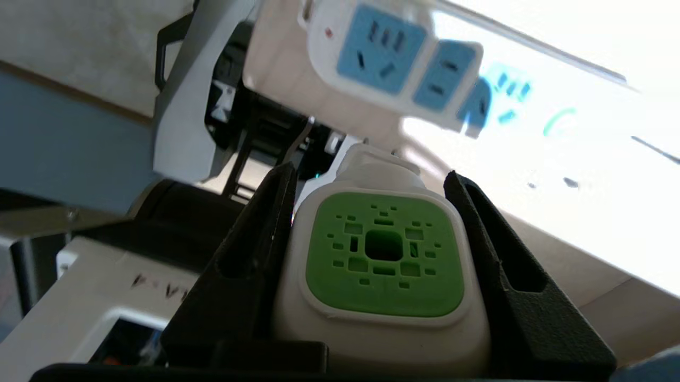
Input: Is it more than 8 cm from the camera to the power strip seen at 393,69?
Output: Yes.
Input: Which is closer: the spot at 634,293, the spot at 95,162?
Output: spot at 95,162
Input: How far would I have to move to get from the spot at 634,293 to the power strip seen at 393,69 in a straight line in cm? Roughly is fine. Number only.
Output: 174
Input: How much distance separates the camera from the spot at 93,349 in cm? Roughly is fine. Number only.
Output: 26
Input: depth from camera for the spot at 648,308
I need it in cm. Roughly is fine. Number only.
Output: 133
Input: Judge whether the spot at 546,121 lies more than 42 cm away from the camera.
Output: No.
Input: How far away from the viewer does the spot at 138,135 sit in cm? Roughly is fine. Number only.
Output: 114
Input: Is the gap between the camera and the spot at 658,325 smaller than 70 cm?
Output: No.
